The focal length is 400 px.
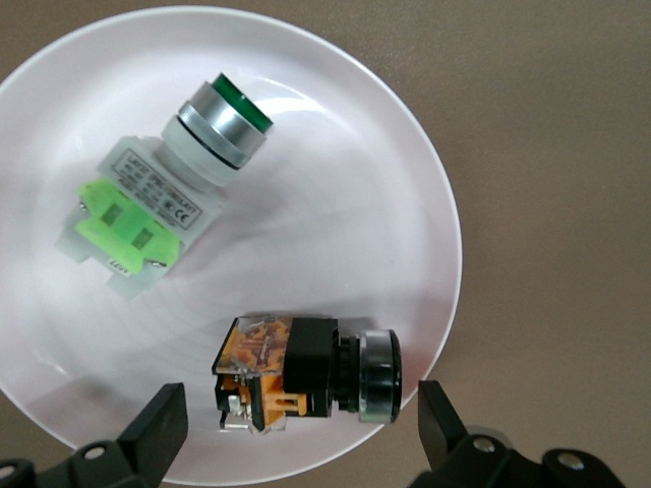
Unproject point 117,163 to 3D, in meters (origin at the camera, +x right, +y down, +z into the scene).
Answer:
(-0.064, -0.025, 0.120)

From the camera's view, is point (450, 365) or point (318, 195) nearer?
point (318, 195)

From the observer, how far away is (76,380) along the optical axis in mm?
163

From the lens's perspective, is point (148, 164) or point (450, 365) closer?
point (148, 164)

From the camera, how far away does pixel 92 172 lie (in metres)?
0.144

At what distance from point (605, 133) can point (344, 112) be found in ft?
0.366

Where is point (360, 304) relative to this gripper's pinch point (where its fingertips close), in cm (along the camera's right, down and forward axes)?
(2.5, -3.4, 0.6)

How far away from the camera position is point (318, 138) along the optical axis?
0.149 m

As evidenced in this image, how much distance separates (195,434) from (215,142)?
131 millimetres

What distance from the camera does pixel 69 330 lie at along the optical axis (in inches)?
6.31

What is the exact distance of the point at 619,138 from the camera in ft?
0.537

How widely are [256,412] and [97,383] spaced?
7.7 cm

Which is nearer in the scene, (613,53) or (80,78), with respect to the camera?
(80,78)

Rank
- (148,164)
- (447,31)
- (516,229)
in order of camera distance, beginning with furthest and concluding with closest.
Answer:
(516,229), (447,31), (148,164)

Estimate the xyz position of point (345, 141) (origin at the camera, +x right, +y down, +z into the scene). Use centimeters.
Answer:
(0.7, -3.9, 14.9)

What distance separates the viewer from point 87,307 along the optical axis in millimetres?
159

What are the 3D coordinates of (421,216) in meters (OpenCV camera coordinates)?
(0.037, -0.012, 0.156)

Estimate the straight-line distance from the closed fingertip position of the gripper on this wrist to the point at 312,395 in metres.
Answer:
0.025

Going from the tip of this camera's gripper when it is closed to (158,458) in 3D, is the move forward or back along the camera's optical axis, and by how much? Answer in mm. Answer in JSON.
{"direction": "back", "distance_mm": 39}

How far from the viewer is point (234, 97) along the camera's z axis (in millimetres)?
122

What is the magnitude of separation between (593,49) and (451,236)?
92 millimetres

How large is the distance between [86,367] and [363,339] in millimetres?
117

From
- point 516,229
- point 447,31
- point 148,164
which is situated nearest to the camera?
point 148,164

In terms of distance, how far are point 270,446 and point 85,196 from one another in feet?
0.424

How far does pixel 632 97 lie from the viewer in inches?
6.27

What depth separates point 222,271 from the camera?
16.2cm

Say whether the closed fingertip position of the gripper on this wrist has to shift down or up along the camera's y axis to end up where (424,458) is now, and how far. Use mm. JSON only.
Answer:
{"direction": "down", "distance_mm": 49}
